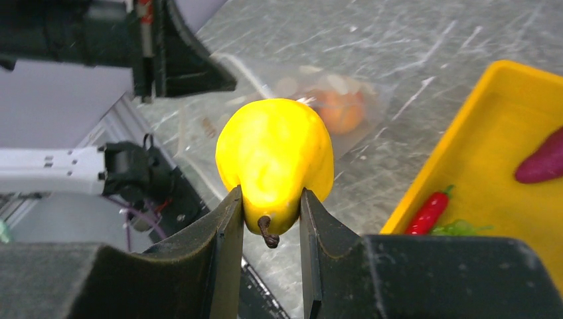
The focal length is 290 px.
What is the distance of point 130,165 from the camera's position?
1.495 ft

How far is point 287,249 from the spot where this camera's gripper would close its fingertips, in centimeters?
33.7

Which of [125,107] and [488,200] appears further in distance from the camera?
[125,107]

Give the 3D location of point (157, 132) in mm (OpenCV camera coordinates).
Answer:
(-286, -57, 636)

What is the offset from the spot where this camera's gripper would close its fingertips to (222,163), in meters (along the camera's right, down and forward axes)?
(-0.028, -0.016, 0.003)

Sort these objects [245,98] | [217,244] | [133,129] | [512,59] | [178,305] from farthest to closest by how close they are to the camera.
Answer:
[133,129] > [512,59] > [245,98] > [217,244] > [178,305]

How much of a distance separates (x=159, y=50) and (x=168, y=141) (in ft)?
1.319

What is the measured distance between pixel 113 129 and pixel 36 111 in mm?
145

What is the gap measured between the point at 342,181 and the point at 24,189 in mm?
458

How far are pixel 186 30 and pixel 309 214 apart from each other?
0.231 m

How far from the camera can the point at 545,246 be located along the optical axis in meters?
0.352

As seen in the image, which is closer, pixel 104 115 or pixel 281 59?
pixel 281 59

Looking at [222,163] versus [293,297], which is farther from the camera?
[293,297]

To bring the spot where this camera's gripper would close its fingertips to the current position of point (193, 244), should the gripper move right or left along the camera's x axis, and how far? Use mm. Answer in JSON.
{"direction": "left", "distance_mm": 19}

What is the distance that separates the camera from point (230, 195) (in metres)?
0.127

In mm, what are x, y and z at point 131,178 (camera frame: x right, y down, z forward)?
(-243, 32, 446)

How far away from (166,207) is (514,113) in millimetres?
598

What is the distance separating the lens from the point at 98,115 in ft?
2.318

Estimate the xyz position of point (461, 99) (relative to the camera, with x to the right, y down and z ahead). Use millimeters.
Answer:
(270, -91, 442)

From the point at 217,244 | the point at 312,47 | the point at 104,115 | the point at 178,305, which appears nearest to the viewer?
the point at 178,305

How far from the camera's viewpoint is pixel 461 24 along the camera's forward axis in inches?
18.82

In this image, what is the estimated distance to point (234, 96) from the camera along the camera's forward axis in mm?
361

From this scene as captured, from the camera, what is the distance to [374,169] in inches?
17.87

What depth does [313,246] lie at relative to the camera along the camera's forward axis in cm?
7.3

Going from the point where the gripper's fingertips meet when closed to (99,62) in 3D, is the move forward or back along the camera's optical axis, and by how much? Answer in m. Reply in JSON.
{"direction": "forward", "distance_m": 0.094}

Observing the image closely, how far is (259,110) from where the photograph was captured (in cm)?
15.2

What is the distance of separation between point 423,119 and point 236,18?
473mm
